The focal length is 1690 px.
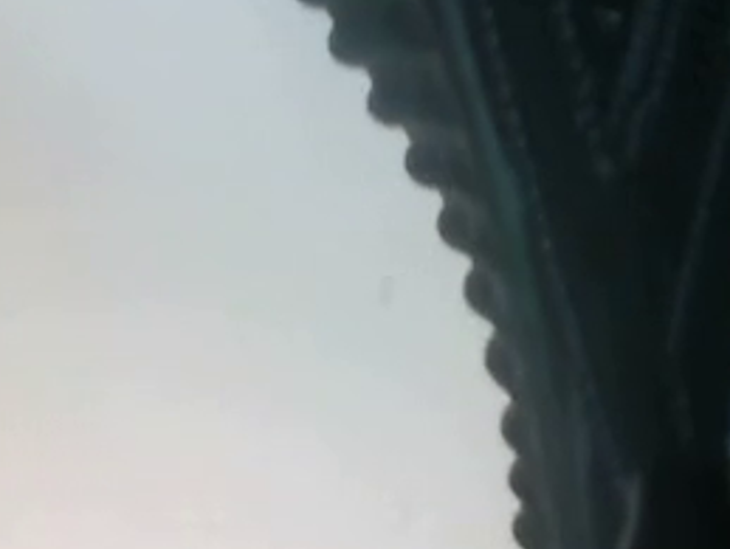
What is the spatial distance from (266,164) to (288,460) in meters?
0.085

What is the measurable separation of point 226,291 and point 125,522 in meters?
0.067

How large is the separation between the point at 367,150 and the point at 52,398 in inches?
4.40

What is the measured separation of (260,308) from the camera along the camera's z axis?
458mm

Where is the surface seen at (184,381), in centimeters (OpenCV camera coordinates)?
(-4.7, 2.8, 44.7)

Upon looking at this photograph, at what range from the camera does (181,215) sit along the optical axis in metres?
0.465

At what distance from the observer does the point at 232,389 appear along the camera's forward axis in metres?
0.448

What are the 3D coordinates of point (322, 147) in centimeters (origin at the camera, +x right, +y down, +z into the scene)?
(-1.2, -3.6, 48.0)

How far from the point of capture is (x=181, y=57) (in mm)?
484

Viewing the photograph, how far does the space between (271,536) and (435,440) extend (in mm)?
50

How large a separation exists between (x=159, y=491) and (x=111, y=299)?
5.3cm

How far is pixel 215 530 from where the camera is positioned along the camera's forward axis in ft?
1.420

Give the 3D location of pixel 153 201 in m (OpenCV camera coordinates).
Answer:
(-0.057, -0.020, 0.465)

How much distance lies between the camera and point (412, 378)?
0.457 meters

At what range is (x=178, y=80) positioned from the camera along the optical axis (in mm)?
481

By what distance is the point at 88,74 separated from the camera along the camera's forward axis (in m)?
0.477

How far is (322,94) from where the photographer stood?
486 millimetres
